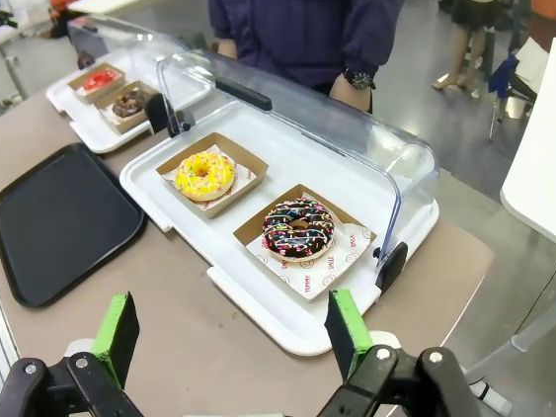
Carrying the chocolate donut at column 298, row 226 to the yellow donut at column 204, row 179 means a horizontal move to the left in the frame.
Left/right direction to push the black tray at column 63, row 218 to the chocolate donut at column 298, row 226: right.
